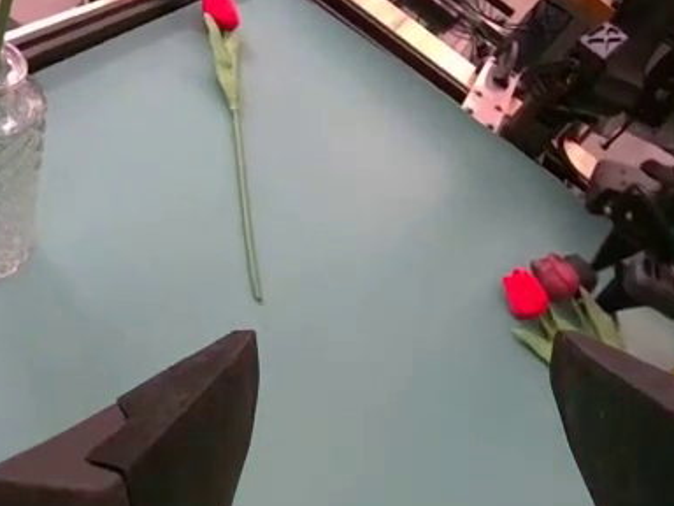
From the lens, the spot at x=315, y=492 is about 0.33m away.
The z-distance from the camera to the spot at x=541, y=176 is 0.67m.
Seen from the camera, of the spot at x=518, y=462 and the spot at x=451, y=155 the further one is the spot at x=451, y=155.
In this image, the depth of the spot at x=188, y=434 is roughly 0.07m.
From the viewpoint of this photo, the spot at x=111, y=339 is 0.34m away.
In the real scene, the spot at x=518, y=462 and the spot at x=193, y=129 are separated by 0.36m, point to point.
